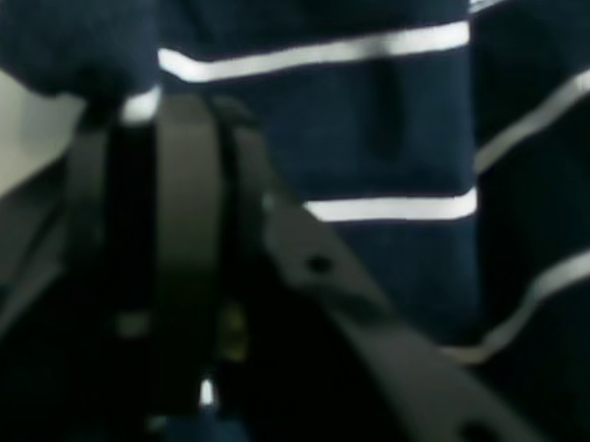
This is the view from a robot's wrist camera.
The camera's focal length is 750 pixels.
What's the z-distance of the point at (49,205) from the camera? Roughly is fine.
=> about 97 mm
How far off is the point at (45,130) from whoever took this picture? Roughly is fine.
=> about 121 mm
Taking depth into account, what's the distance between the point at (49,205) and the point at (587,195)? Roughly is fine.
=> about 85 mm
